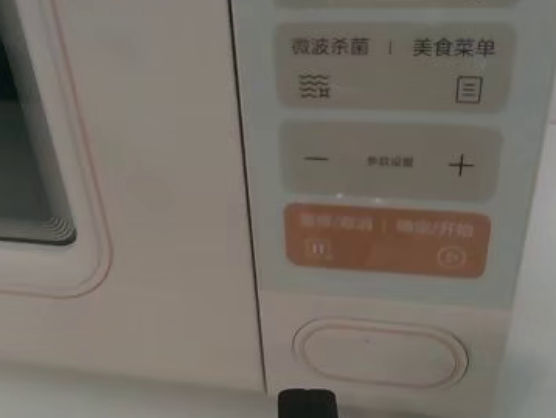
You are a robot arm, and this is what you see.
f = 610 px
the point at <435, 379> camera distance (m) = 0.21
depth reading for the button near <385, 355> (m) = 0.21
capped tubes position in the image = no capped tubes in this image
